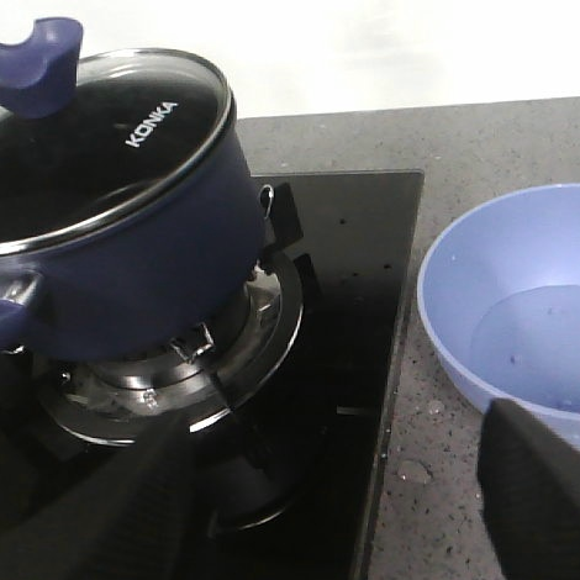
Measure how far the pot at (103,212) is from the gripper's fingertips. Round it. Around 0.17 m
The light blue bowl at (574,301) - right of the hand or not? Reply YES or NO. YES
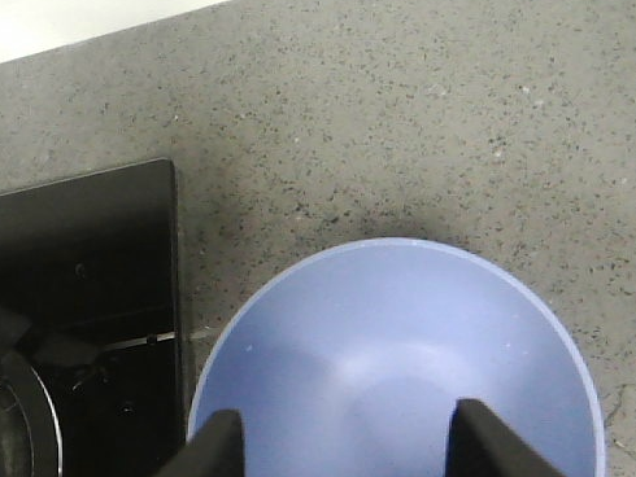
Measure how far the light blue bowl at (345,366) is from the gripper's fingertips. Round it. Around 0.19 m
